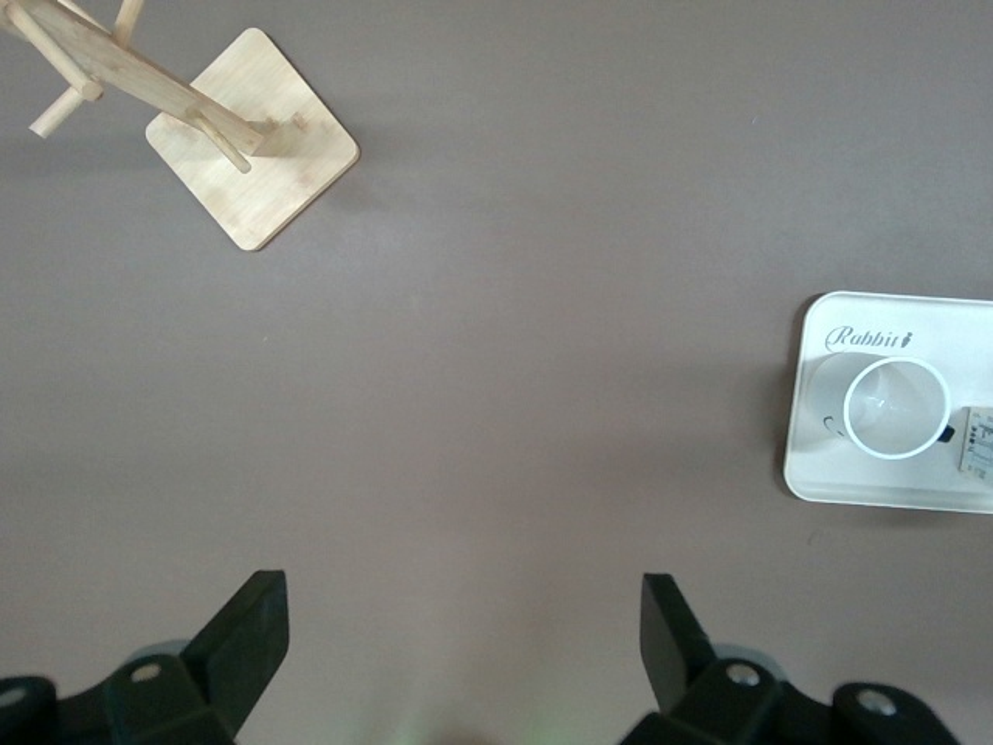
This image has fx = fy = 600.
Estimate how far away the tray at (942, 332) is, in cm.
63.2
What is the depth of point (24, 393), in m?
0.65
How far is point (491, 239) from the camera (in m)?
0.62
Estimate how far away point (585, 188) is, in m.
0.61
